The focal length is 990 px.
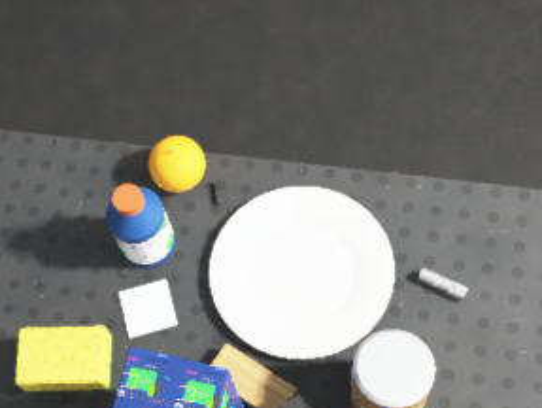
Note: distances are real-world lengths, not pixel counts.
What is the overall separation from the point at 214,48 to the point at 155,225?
126.7 cm

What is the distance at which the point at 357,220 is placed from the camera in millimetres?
1079

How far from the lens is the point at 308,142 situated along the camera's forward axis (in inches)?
83.01

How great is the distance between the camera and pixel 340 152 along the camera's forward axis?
2095 millimetres

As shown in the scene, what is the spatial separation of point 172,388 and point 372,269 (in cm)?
28.9

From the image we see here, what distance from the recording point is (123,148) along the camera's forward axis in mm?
1147

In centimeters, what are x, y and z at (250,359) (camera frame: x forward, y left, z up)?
(101.5, 2.1, -16.1)

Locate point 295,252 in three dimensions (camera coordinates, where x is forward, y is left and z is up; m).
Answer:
(1.077, -0.026, -0.052)

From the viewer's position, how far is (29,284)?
1084mm

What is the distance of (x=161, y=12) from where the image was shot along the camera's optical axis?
2.267 m

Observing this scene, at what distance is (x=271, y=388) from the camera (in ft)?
3.285

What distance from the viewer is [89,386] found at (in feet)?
3.311
